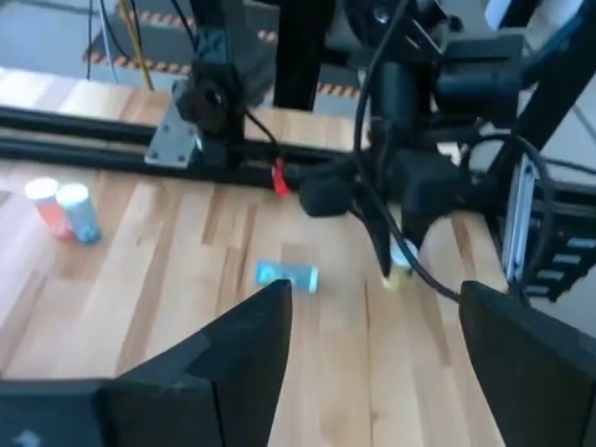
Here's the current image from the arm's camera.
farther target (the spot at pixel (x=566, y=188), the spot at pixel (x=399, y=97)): spot at pixel (x=566, y=188)
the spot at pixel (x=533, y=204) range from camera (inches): 20
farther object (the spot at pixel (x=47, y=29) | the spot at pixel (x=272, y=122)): spot at pixel (x=47, y=29)
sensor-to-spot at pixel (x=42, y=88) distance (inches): 23
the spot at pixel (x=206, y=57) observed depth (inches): 16
